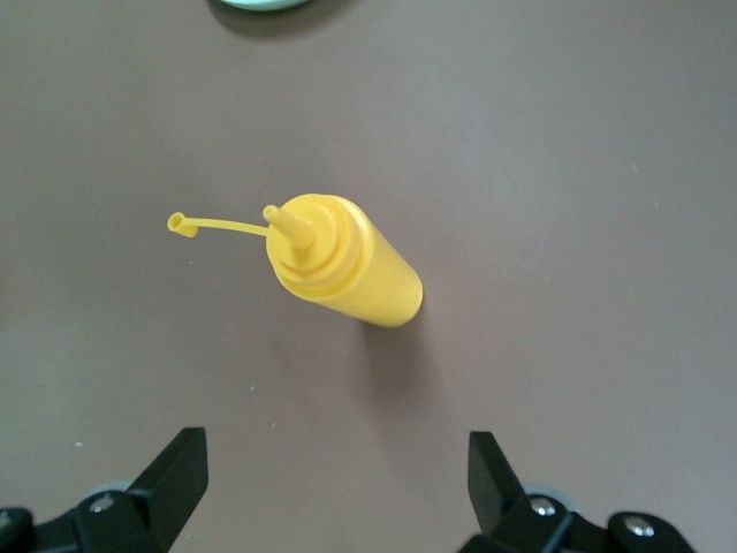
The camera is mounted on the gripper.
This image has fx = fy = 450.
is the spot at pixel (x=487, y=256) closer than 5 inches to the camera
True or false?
false
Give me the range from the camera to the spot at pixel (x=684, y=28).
It's 11.8 inches away.
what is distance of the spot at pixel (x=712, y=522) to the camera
Estimated at 9.6 inches.
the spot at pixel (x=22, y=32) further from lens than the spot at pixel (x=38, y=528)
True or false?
true
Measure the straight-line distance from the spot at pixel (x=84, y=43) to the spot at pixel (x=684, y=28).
The distance is about 21.9 inches.
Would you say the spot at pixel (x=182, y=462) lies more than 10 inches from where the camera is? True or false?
false
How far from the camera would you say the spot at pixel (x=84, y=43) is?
Approximately 18.7 inches.
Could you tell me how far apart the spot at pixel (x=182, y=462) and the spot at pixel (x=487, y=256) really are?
It's about 9.2 inches.
